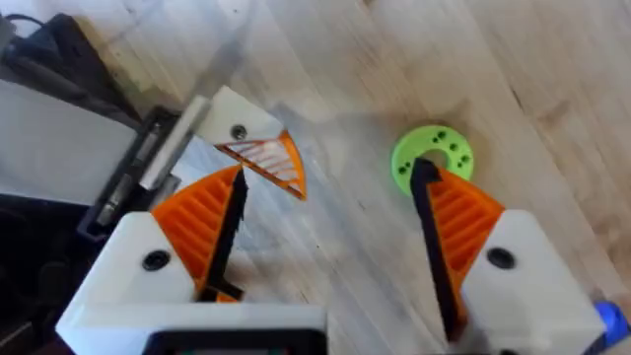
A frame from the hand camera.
**Distance of the point at (x=460, y=73) relative to the point at (x=74, y=159) (centimetres)?**
about 37.6cm

**What's the camera depth reading for the point at (x=477, y=321) (centimetres)?**
about 9.3cm

**How far does the camera sit from the point at (x=460, y=73) (centimetres)?**
about 40.7cm

**depth of the point at (x=112, y=177)
Answer in centimetres.**
about 21.7cm

**depth of the point at (x=301, y=20)
Answer in centimetres.**
about 41.6cm

**Tell me the distance between the point at (x=112, y=177) and the point at (x=136, y=75). Answer in centimetres.**
about 27.3cm

